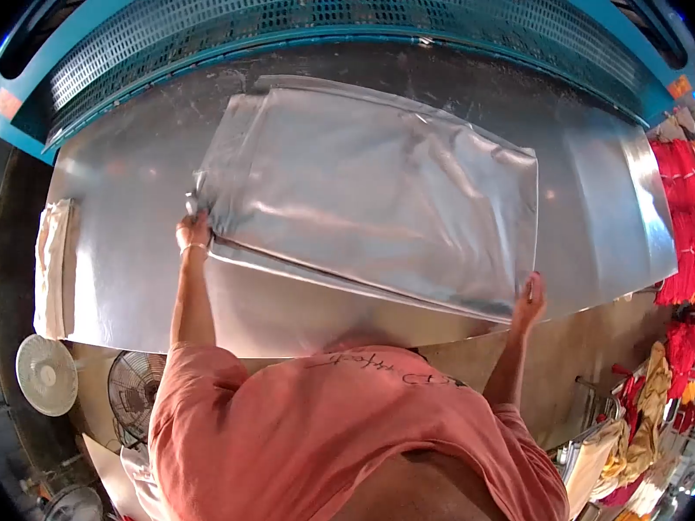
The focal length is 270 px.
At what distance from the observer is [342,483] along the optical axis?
0.135 metres

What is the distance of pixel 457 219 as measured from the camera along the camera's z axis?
0.520m

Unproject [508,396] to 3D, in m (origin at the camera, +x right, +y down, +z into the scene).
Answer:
(0.277, 0.233, 0.357)

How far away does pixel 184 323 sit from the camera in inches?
13.15

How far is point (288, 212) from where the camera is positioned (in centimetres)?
51.6

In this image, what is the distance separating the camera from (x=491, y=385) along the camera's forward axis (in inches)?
15.69

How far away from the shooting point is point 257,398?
0.192 metres

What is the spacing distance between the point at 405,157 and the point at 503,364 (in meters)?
0.456

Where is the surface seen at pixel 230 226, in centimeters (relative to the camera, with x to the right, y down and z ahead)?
(-23.8, -7.1, 50.7)

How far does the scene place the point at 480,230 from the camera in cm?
52.3

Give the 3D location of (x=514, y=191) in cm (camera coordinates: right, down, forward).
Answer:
(39.7, -16.7, 53.3)

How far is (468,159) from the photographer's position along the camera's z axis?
53.1 centimetres

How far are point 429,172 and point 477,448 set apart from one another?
504 mm

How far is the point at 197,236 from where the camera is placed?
0.454 m

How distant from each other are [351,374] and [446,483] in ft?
0.471

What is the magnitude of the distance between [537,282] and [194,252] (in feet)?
2.171
